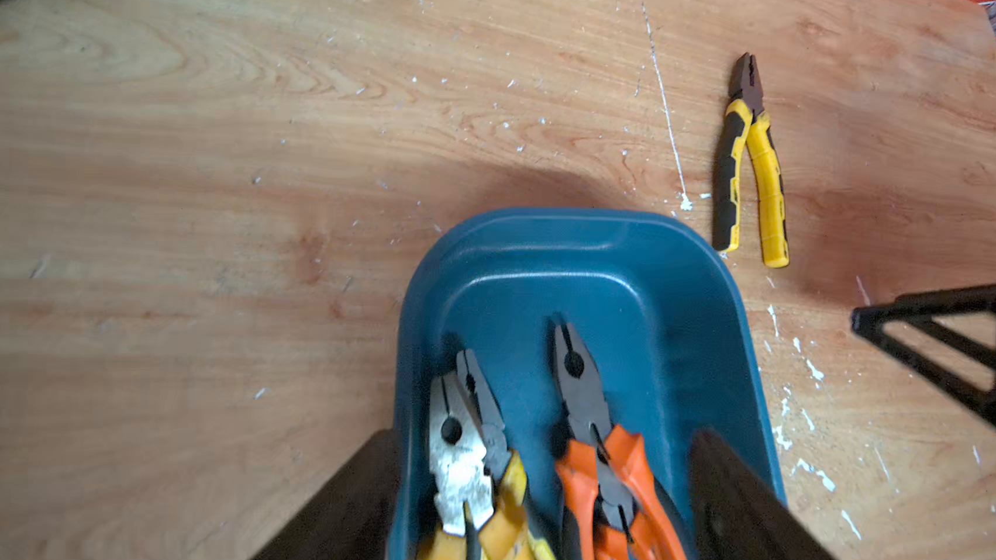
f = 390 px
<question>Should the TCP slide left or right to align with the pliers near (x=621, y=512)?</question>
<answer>Right.</answer>
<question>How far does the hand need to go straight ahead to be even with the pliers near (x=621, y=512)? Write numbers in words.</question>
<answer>Fifty-three millimetres.</answer>
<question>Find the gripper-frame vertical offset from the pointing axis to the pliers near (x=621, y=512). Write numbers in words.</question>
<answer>One hundred twenty-one millimetres down.</answer>
